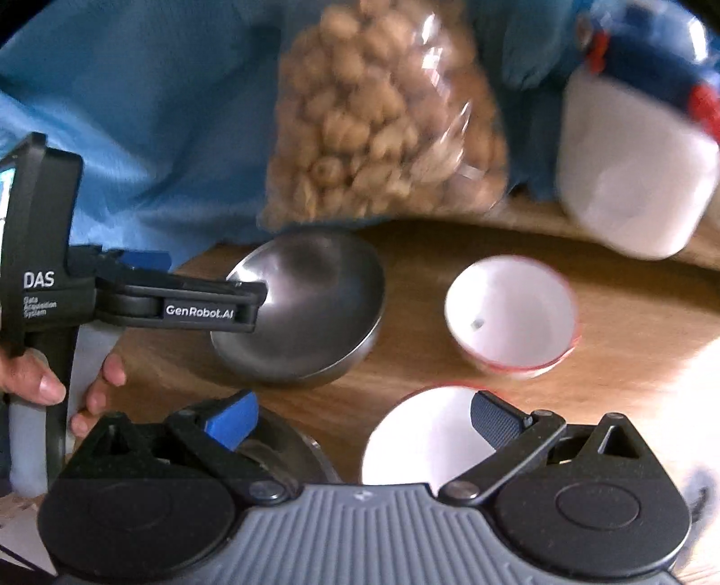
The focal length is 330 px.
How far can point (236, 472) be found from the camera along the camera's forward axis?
60 millimetres

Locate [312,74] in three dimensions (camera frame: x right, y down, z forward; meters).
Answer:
(-0.029, -0.135, 0.150)

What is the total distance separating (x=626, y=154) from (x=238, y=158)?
1.028 ft

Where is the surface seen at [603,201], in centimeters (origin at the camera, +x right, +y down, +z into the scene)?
(13.8, -6.6, 14.8)

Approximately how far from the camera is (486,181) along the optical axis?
0.552 ft

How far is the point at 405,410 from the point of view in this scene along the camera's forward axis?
16.7 cm

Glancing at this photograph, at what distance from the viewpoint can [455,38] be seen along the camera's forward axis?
0.136 metres

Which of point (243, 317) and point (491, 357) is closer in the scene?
point (243, 317)

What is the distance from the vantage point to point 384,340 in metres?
0.236

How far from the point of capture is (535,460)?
0.065 metres

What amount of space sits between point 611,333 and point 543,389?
0.257 feet

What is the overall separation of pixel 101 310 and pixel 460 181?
18.7 cm

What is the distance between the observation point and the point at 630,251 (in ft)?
0.510

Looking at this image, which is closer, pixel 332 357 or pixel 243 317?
pixel 243 317

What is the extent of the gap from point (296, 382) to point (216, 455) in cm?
11.7

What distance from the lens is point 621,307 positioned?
21.0 centimetres

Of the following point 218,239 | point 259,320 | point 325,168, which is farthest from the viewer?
point 218,239

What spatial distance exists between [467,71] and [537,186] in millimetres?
92

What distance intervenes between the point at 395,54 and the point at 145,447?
0.192 meters

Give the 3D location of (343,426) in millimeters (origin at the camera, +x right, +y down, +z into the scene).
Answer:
(-13, 71, 204)

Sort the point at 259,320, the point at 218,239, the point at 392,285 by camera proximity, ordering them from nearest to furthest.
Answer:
the point at 259,320, the point at 392,285, the point at 218,239

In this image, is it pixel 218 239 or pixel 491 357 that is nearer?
pixel 491 357

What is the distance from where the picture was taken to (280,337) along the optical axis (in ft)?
0.723
